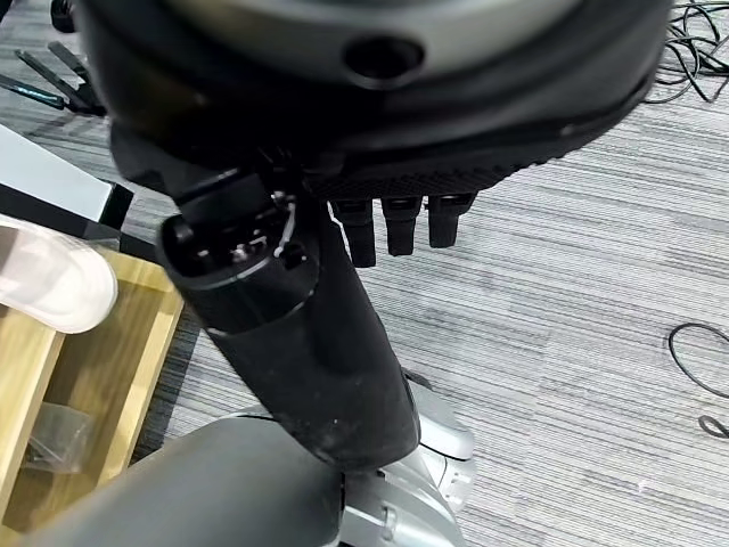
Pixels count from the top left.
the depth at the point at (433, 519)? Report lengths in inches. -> 6 in
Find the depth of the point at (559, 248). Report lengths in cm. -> 59 cm
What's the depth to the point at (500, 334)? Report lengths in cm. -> 58 cm
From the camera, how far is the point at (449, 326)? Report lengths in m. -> 0.59 m
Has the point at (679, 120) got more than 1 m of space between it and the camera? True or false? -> false
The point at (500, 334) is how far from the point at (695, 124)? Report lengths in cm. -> 49 cm
